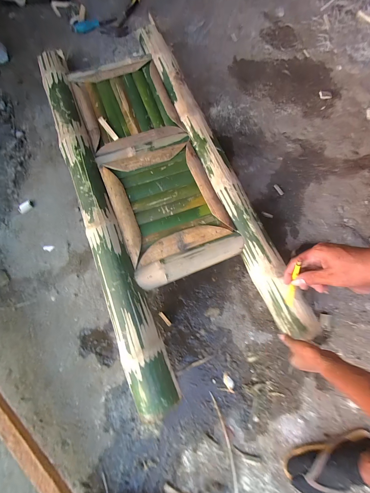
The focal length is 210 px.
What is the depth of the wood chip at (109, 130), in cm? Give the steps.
Endpoints: (99, 117), (117, 140)
Real span ~ 9.9 cm
Span in the image = sqrt((117 - 99)**2 + (140 - 117)**2) = 29 px
Depth = focal length * real span / span in the image = 210 * 9.9 / 29 = 71.7 cm
